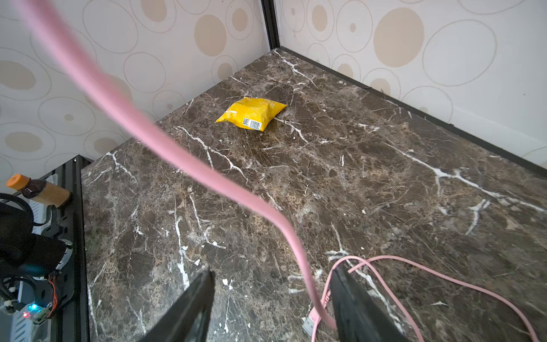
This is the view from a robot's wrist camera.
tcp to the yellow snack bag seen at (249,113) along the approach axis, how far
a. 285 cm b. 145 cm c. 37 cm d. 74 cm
c. 37 cm
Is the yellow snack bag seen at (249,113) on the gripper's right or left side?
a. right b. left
b. left
